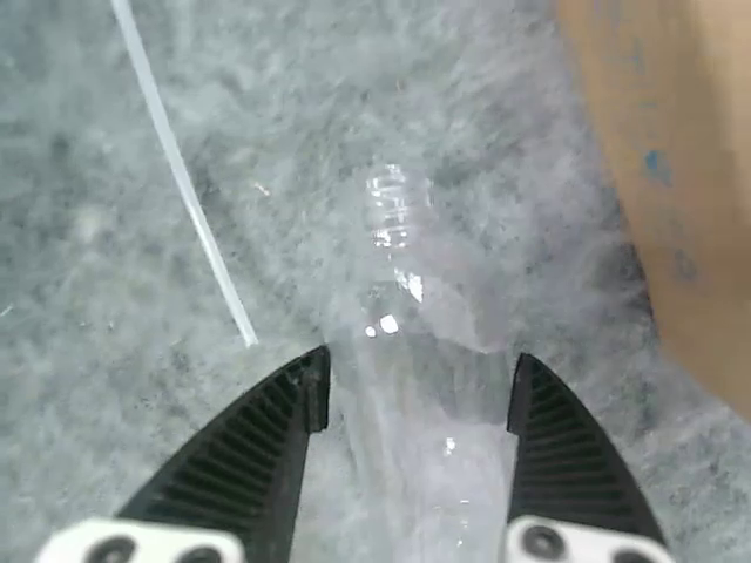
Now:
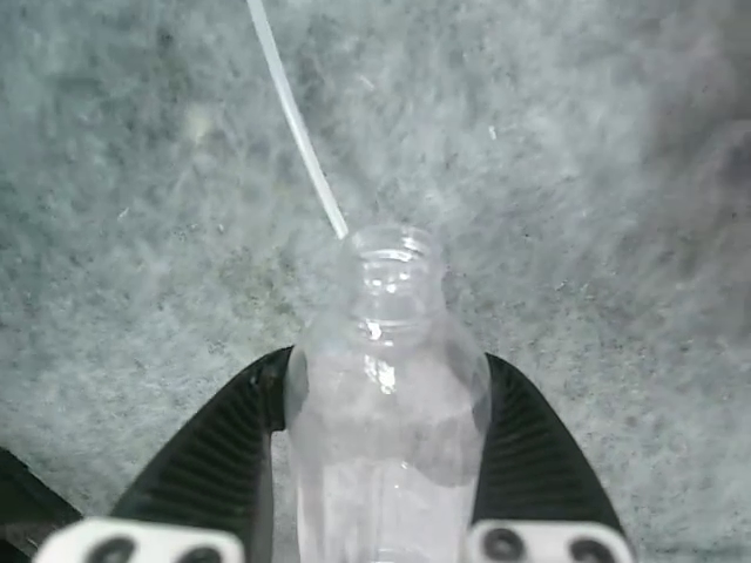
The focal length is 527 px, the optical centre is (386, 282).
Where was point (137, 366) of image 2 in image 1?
[11, 479]
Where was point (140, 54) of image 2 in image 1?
[34, 158]
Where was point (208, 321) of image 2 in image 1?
[93, 426]
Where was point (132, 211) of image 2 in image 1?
[16, 309]
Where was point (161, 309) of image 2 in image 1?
[42, 413]
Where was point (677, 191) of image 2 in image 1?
[559, 297]
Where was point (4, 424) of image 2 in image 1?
out of view
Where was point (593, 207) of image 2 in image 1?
[483, 310]
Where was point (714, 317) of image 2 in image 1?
[608, 417]
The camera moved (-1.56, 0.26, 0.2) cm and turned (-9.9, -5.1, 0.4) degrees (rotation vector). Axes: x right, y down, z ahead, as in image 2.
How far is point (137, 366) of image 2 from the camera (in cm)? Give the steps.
Same point in image 1: (11, 479)
Lens distortion: small
Without the rotation = (11, 479) rotated by (9.9, 5.1, -0.4) degrees = (93, 375)
Disparity in x = 93 − 137 = -44 px
Pixels from centre = 93 − 386 = -293 px
Depth = (focal length × move right − pixels from centre × move ahead) ÷ disparity = (527 × (-1.56) − (-293) × 0.2) ÷ (-44) = (-822.12 − (-58.6)) ÷ (-44) = -763.52 ÷ (-44) = 17.4 cm
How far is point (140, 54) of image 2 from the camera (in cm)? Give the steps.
Same point in image 1: (34, 158)
Lens distortion: small
Without the rotation = (34, 158) rotated by (9.9, 5.1, -0.4) degrees = (80, 69)
Disparity in x = 80 − 140 = -60 px
Pixels from centre = 80 − 386 = -306 px
Depth = (focal length × move right − pixels from centre × move ahead) ÷ disparity = (527 × (-1.56) − (-306) × 0.2) ÷ (-60) = (-822.12 − (-61.2)) ÷ (-60) = -760.92 ÷ (-60) = 12.7 cm
